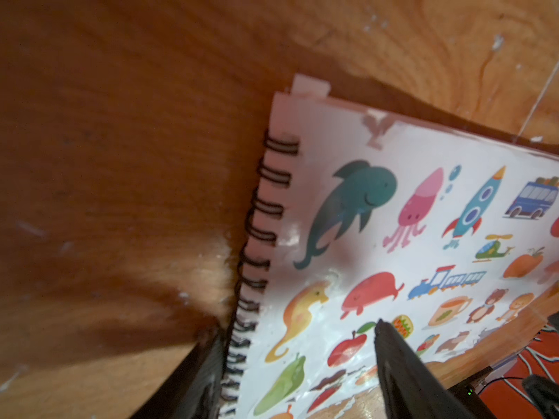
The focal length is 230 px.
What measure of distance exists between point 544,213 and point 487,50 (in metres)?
0.130

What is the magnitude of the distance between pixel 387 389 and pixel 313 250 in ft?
0.177

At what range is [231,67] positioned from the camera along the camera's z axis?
5.1 cm

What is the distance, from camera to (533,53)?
82mm

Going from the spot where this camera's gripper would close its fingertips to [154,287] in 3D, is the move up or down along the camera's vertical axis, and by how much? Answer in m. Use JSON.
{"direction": "up", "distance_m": 0.026}

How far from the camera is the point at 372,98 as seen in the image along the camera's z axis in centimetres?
6.8

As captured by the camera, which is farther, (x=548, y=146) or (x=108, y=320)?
(x=548, y=146)

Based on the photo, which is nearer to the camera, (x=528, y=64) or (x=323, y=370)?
(x=528, y=64)

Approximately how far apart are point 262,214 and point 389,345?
0.203 ft

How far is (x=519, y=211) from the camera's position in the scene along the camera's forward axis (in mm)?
126

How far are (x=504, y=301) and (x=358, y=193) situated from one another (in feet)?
0.858

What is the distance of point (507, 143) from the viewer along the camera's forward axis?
3.70 inches

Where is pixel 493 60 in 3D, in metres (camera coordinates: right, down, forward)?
(0.074, -0.048, 0.077)

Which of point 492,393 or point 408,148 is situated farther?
point 492,393

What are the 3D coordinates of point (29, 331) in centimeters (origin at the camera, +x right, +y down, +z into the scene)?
(-6.6, 3.0, 6.6)

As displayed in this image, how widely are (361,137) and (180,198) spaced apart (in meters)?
0.052

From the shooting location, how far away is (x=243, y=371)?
10.4 cm

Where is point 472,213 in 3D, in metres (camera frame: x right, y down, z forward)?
(0.094, 0.002, 0.110)

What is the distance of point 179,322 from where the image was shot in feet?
0.278

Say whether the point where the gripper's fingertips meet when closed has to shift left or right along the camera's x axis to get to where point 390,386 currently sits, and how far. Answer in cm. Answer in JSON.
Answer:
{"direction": "right", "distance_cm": 3.5}

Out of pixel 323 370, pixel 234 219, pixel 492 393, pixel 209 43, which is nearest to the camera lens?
pixel 209 43

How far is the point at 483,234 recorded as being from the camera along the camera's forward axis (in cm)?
12.5

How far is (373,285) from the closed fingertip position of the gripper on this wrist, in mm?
45

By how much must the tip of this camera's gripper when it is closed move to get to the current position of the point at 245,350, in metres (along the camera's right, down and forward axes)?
(-0.018, 0.005, 0.001)

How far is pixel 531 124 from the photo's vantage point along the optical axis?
0.333 ft

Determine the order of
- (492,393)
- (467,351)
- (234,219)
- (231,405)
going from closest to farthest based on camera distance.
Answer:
(234,219) < (231,405) < (467,351) < (492,393)

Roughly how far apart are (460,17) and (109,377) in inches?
6.17
